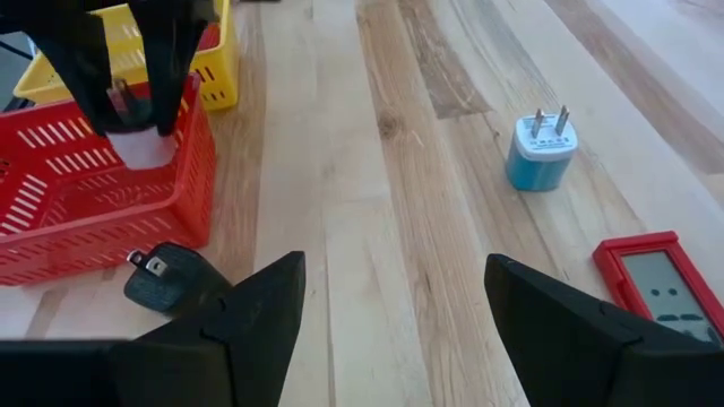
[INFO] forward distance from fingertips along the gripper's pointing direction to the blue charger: 9.7 cm.
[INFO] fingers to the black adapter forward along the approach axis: 5.4 cm.
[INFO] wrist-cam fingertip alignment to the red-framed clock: Right 12.8 cm and down 3.6 cm.
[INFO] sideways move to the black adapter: Left 10.2 cm.
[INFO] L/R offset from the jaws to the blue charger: Right 8.4 cm.
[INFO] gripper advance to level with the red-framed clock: 5.0 cm.
